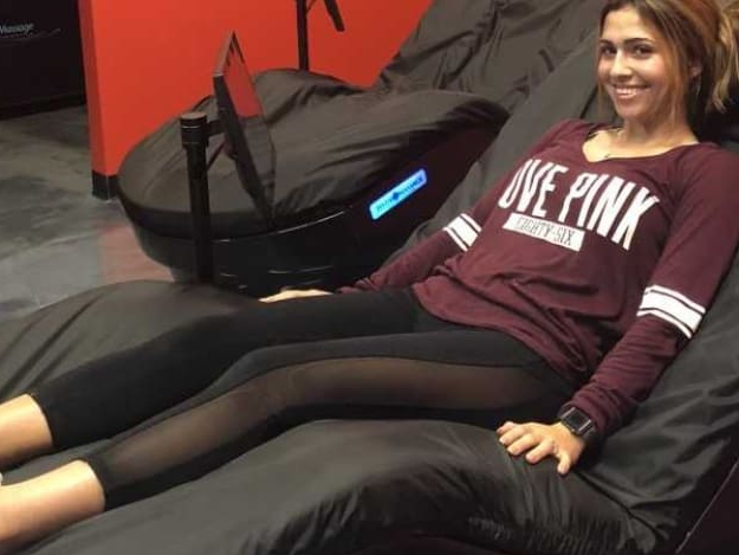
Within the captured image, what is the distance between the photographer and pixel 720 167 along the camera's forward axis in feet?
6.24

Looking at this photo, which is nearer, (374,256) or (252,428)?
(252,428)

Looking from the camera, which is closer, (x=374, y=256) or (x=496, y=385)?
(x=496, y=385)

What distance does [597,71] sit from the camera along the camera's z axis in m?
2.24

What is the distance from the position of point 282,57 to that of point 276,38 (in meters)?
0.06

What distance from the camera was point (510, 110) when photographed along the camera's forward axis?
10.4 ft

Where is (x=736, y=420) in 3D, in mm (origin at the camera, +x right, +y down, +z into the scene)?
(450, 175, 1736)

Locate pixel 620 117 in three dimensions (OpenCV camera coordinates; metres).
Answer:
(0.38, -0.24, 2.13)

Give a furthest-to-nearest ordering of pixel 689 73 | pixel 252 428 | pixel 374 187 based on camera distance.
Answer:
pixel 374 187
pixel 689 73
pixel 252 428

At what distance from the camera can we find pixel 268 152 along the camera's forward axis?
2.50 metres

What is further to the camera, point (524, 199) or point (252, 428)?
point (524, 199)

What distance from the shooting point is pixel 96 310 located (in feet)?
7.18

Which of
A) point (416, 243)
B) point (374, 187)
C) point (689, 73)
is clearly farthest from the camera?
point (374, 187)

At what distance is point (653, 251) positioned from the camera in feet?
6.22

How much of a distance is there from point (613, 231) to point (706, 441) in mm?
324

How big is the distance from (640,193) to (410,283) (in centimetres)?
42

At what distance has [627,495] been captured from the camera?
1.72 metres

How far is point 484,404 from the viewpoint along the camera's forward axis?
178 cm

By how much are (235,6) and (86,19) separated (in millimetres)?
463

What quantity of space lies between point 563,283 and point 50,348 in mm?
781

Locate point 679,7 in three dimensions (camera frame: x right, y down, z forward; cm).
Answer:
(43, -38, 197)

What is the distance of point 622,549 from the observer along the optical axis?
1.66 m

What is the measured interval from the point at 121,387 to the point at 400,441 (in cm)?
45
